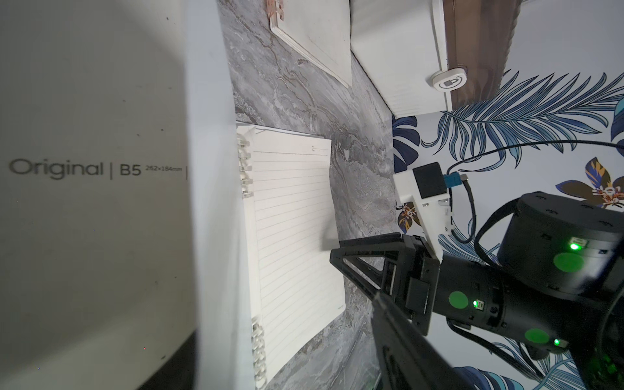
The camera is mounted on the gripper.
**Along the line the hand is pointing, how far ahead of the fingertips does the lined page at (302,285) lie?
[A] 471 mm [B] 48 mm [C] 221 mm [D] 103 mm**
[D]

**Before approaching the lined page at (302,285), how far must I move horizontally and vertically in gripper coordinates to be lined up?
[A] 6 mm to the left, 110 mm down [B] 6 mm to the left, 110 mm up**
[A]

